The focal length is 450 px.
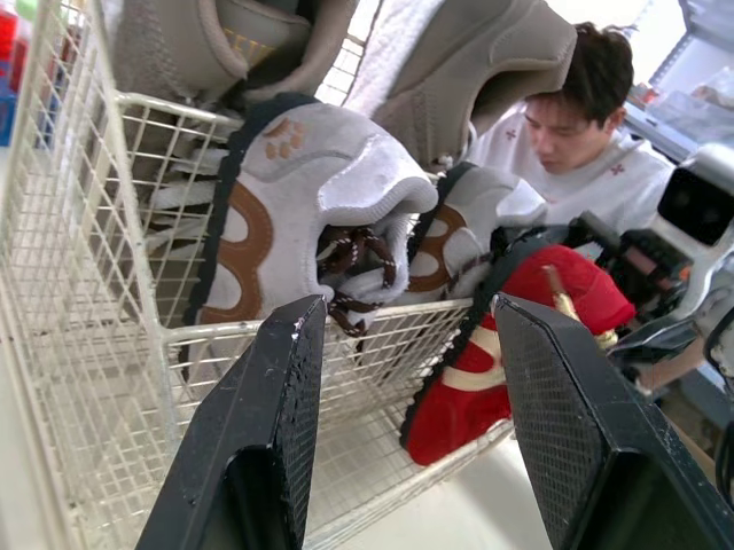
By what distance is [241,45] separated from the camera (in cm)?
17.0

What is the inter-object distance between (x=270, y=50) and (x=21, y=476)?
22.2cm

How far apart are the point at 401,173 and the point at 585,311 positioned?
132 mm

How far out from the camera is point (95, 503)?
8.61 inches

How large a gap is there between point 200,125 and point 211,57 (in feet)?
0.096

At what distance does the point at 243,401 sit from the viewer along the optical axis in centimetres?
6.4

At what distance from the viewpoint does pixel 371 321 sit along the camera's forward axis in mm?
190

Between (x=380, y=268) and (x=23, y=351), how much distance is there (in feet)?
0.720

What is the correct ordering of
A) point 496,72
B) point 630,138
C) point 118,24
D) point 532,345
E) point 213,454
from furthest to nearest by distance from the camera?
point 630,138 → point 496,72 → point 118,24 → point 532,345 → point 213,454

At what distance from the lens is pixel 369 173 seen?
0.495ft

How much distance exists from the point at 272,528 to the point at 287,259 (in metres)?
0.106

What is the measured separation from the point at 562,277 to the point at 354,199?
5.41 inches

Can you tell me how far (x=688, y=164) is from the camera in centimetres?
25.0

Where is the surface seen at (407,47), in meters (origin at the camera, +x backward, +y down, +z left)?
(-0.260, -0.129, -0.023)

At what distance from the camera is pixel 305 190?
0.154m

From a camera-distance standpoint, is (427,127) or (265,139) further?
(427,127)

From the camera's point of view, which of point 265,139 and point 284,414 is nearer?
point 284,414

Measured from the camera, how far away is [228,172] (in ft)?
0.554

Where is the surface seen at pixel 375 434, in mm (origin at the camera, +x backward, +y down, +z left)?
(-358, 130, -7)

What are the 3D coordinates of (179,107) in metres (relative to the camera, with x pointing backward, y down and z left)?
(-0.165, -0.060, 0.069)

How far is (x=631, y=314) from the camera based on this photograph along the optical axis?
8.88 inches

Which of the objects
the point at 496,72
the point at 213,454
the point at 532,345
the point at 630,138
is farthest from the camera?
the point at 630,138

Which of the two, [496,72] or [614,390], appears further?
[496,72]
